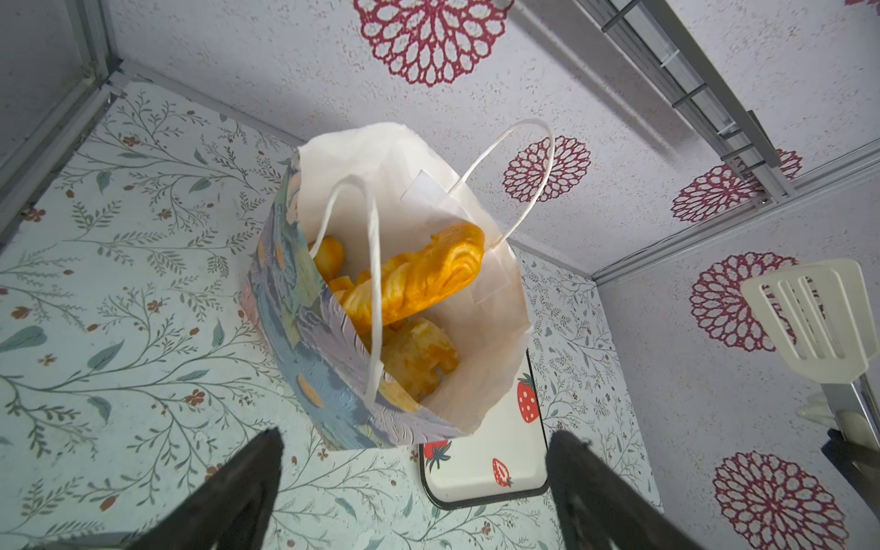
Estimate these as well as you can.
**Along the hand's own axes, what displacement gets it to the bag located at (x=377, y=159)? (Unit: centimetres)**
left: 3.1 centimetres; up: 4.7 centimetres; forward: 24.2 centimetres

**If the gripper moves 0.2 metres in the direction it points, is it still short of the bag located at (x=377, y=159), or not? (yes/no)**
yes

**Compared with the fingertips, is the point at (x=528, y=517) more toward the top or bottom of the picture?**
bottom

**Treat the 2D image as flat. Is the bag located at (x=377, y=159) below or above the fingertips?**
above

